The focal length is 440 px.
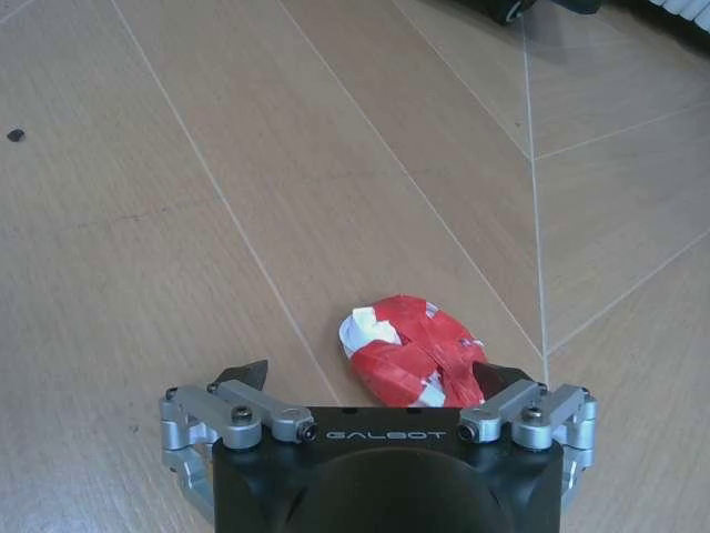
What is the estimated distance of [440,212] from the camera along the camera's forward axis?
32.4 cm

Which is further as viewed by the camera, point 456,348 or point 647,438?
point 647,438

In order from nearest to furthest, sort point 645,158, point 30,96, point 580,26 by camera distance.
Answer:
point 30,96 < point 645,158 < point 580,26

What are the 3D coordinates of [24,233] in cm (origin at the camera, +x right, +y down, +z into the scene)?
(-16.1, -1.9, 21.4)

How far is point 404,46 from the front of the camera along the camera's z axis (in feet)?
1.354

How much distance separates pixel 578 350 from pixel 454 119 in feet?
0.718

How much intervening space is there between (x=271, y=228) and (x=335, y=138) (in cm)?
9.9

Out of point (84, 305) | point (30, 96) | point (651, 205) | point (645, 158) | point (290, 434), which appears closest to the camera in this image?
point (290, 434)

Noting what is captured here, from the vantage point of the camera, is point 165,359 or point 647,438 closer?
point 165,359

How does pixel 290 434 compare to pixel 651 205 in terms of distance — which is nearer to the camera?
pixel 290 434

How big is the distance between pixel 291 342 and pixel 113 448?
9.4 cm

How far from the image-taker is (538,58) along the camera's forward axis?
19.64 inches

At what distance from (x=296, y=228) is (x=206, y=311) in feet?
0.255

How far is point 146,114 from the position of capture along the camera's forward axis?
27.2cm

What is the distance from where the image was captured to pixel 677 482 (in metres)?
0.282

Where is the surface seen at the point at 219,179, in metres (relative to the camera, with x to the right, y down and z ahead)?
(-0.081, -0.057, 0.269)

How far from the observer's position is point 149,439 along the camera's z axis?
0.192 meters

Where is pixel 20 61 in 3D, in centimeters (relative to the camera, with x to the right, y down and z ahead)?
(-19.7, -12.6, 25.8)

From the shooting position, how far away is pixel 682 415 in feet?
1.024

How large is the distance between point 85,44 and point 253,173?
0.460ft

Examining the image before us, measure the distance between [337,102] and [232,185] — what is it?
0.124 metres

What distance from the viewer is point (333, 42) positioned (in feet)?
1.235

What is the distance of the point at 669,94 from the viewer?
579 mm
